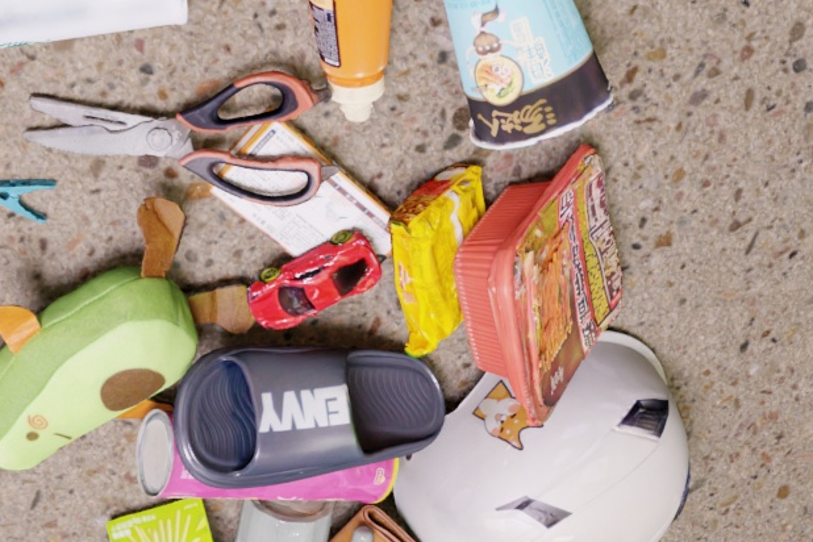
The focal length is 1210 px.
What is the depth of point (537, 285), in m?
0.899
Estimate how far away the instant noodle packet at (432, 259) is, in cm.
94.4
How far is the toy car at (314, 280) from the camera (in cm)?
92.6
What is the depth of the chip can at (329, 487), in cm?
97.9
